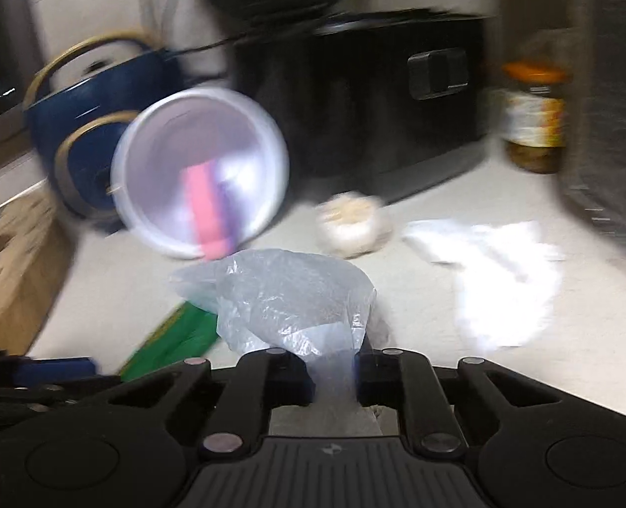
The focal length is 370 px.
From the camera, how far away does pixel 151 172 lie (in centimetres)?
32.2

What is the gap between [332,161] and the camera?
0.304 metres

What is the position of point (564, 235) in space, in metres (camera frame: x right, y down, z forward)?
(0.212, -0.014, 0.258)

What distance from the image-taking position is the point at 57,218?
0.370 metres

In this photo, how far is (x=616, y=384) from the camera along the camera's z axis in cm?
15.1

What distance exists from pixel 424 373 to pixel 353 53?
0.797ft

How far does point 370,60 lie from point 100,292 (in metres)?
0.324

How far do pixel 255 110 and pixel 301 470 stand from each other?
0.293m

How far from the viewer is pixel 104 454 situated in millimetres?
49

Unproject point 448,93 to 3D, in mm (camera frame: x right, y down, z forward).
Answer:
(115, -138, 278)

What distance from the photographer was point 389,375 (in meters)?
0.089

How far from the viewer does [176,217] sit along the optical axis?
0.344m

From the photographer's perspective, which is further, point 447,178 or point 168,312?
point 447,178

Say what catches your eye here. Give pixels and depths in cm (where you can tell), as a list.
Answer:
- clear plastic bag (288,298)
- crumpled white tissue (502,288): 23.1 cm

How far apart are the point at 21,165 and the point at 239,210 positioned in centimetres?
48.0

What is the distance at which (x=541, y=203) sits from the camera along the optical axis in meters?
0.300

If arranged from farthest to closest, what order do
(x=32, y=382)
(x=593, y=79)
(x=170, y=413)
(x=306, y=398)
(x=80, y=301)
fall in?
(x=80, y=301), (x=593, y=79), (x=32, y=382), (x=306, y=398), (x=170, y=413)

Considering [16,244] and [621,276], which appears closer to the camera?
[621,276]
